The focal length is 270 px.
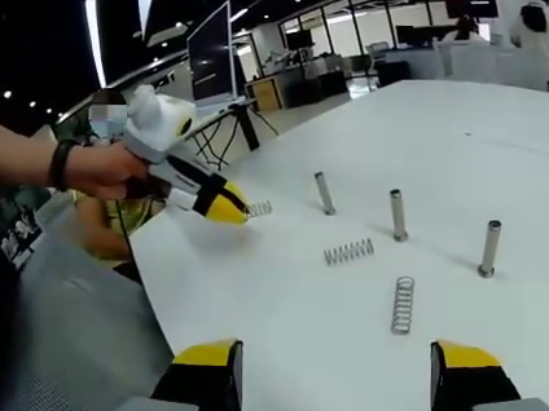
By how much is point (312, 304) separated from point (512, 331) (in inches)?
7.07

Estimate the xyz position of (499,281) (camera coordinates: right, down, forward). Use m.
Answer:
(0.193, 0.065, 0.174)

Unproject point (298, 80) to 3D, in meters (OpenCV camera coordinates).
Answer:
(0.374, -2.458, 5.003)

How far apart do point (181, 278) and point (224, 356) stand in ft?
0.953

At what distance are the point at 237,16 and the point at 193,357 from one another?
6.828m

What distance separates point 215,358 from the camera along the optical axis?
88 mm

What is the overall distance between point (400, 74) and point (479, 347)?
4.694m

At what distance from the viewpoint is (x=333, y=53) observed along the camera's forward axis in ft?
17.044

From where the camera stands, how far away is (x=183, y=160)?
33.2 cm

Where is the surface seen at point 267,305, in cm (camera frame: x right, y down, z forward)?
(-1.0, 9.9, 26.1)

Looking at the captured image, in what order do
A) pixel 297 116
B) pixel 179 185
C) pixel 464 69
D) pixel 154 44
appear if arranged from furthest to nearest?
pixel 154 44 > pixel 297 116 > pixel 464 69 > pixel 179 185

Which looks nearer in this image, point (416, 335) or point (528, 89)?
point (416, 335)

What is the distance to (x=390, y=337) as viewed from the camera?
0.599 feet

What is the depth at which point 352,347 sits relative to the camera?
0.622 feet

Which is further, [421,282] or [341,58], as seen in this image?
[341,58]

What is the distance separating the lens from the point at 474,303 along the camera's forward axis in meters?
0.171

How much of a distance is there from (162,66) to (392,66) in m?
4.926

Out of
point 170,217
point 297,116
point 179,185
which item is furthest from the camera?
point 297,116

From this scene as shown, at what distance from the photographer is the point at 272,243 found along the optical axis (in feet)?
1.137

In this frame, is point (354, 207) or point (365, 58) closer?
point (354, 207)

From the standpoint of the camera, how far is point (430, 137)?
18.00 inches

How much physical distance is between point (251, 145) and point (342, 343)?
0.724 m

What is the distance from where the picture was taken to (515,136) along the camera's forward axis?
1.188ft
